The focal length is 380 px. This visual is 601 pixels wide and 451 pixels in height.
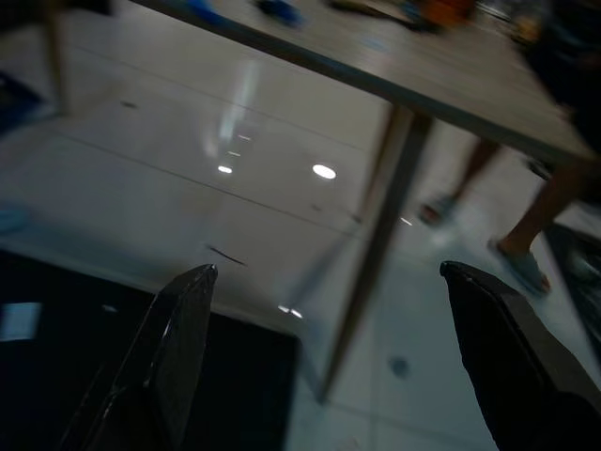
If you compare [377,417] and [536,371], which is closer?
[536,371]

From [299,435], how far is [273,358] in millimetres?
167

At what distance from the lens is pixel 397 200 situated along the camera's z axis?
55.8 centimetres

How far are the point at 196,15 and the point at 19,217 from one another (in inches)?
34.07

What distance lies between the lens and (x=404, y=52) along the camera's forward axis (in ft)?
1.483

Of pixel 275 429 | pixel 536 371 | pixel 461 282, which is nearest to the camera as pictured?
pixel 536 371

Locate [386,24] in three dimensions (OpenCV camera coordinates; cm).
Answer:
(11.2, -26.1, 50.9)

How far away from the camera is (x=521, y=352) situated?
73mm

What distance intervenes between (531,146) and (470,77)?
0.114 meters

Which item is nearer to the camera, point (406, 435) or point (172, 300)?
point (172, 300)

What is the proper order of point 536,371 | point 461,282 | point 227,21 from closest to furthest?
1. point 536,371
2. point 461,282
3. point 227,21

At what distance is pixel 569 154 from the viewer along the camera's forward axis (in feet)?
1.293

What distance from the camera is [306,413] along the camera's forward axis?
0.825m

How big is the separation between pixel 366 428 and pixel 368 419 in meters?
0.020

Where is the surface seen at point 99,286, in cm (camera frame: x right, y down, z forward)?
(-47.2, 15.1, 88.9)

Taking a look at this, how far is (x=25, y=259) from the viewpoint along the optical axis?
889mm

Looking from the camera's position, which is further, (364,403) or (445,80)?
(364,403)

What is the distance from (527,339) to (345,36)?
0.432m

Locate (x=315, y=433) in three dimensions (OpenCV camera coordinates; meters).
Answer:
(0.029, 0.446, 0.805)

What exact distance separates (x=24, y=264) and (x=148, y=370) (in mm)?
1021

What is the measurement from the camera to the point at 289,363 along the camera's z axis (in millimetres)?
885

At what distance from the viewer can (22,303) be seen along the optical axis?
2.693 ft

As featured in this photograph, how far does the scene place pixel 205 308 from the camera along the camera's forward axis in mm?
103
